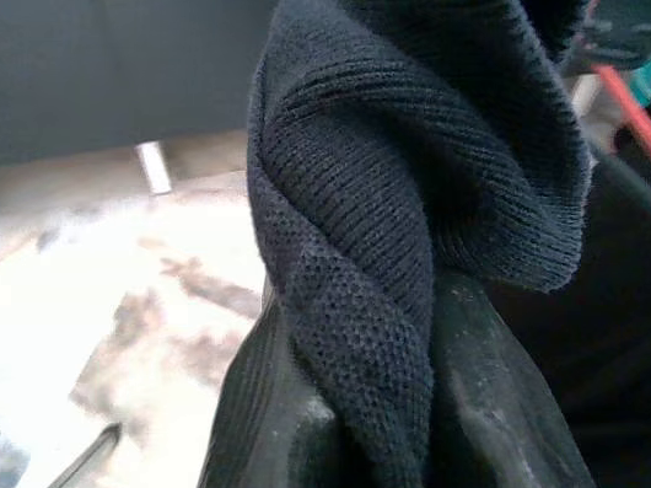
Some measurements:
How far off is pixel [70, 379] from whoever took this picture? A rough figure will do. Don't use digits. thirty-four inches
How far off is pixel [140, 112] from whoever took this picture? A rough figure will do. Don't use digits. thirty-four inches
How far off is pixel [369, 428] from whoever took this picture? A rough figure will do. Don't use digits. two inches
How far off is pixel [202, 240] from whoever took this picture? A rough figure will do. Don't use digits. forty-one inches
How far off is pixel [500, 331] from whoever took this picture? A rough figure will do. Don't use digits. three inches
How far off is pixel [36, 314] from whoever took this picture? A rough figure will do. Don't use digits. thirty-seven inches
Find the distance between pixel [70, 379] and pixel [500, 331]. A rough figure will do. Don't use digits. thirty-seven inches
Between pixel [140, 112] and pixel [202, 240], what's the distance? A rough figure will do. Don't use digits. eleven inches
